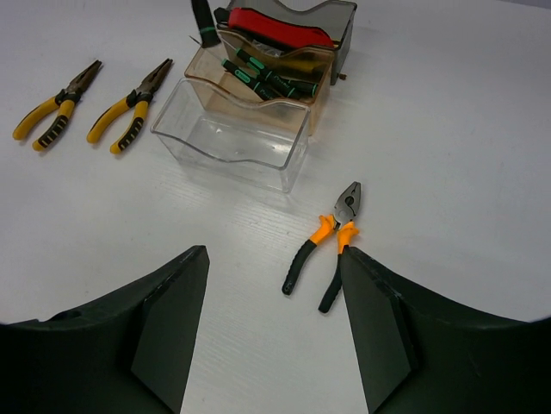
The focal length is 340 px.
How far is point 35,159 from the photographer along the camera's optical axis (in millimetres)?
449

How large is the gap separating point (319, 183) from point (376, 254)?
0.10 meters

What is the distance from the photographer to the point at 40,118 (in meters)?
0.47

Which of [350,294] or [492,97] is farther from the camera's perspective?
[492,97]

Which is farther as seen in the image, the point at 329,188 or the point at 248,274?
the point at 329,188

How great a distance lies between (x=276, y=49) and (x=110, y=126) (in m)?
0.24

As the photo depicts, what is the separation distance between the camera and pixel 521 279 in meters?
0.32

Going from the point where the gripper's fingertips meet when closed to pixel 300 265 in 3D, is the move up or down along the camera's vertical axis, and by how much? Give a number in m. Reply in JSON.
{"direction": "down", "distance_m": 0.039}

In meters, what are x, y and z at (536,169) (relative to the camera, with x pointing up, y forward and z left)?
(0.039, 0.364, -0.287)

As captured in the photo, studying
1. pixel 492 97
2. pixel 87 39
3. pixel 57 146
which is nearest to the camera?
pixel 492 97

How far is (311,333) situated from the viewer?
0.32 metres

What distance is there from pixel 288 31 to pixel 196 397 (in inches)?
16.62

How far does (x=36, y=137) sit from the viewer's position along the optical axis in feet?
1.52

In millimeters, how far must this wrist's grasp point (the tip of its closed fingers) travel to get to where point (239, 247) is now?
223

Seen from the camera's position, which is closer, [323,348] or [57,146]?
[323,348]

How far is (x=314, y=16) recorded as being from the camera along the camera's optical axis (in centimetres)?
43.6

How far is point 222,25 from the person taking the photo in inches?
16.46

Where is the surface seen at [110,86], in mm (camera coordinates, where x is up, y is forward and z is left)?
(172, 487, 234)

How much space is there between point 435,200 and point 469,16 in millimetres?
289

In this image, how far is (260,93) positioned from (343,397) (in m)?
0.33

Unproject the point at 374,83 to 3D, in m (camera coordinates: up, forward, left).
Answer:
(0.158, 0.436, -0.131)

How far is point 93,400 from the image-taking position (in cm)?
6.3

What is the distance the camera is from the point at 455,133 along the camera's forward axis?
39.3 cm

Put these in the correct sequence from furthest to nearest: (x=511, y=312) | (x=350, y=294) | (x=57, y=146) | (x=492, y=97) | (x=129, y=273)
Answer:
(x=57, y=146)
(x=492, y=97)
(x=129, y=273)
(x=511, y=312)
(x=350, y=294)

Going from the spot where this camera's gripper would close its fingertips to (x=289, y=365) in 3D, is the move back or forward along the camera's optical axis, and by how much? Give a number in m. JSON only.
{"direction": "forward", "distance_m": 0.166}

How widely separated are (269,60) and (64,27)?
0.39 meters

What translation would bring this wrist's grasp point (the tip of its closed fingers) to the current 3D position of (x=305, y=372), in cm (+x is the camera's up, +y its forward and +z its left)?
(-13.3, 16.2, -3.0)
